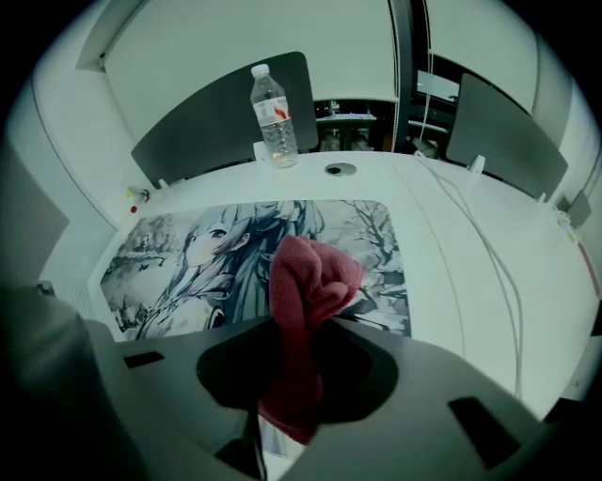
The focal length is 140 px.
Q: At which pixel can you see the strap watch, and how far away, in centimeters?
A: can't see any strap watch
Q: Where in the image can you see the red cloth?
A: x=306, y=292
